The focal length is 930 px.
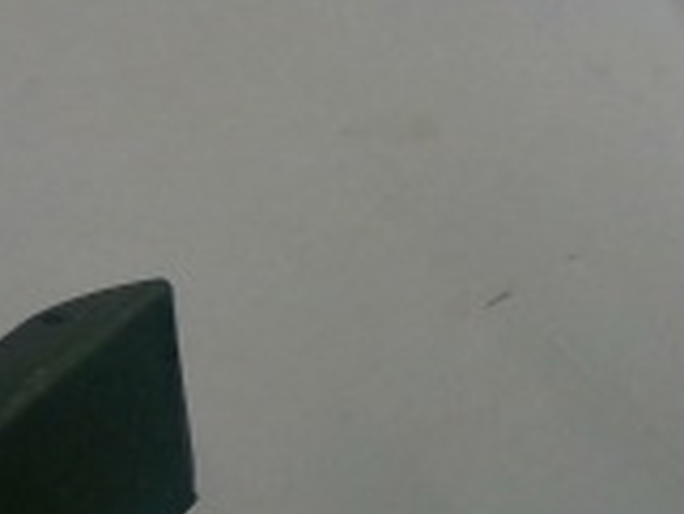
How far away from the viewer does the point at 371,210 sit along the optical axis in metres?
0.212

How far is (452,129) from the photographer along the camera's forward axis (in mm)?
222

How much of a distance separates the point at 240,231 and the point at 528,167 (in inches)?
2.62

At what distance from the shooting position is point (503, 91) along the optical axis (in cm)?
22.7

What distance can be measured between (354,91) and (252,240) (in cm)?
4.8

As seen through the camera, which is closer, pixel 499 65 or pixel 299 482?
pixel 299 482

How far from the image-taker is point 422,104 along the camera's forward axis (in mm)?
227

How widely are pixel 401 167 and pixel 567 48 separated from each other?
0.057 m

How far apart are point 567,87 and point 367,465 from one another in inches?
4.20

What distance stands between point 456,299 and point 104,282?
0.243 ft

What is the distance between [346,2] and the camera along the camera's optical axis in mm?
248

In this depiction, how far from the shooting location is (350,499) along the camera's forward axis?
17.7 cm

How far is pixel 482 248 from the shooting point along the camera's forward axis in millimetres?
203

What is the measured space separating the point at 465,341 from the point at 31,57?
0.133 m

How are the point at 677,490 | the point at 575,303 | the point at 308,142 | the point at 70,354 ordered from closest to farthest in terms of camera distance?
1. the point at 70,354
2. the point at 677,490
3. the point at 575,303
4. the point at 308,142

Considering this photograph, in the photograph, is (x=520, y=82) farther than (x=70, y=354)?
Yes

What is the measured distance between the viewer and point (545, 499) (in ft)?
0.563

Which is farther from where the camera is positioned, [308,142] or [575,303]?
[308,142]

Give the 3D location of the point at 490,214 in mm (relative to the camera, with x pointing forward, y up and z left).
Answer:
(208, 10, -34)

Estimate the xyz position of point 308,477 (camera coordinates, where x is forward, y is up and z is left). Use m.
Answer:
(0.181, -0.042, 0.005)

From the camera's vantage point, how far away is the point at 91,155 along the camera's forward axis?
230 millimetres

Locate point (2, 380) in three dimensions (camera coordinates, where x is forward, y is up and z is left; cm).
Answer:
(7.8, -0.9, 2.5)

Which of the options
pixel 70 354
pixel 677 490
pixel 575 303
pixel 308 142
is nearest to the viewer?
pixel 70 354
